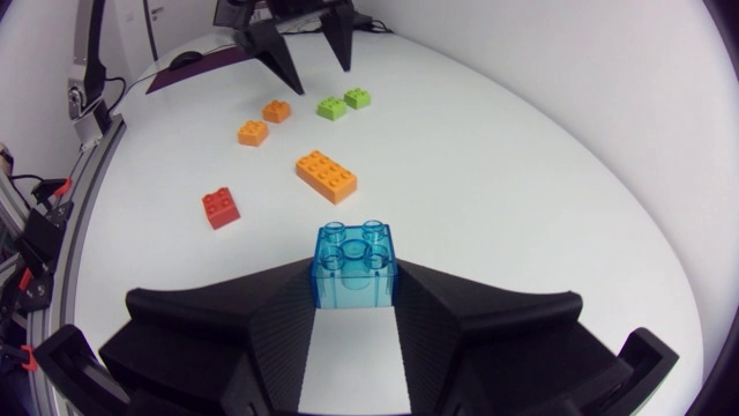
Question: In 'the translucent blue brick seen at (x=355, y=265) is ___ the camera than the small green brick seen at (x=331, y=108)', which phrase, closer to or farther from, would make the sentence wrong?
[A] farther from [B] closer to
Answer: A

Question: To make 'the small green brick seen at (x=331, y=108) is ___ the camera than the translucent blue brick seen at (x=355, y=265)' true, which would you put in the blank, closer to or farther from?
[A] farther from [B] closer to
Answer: A

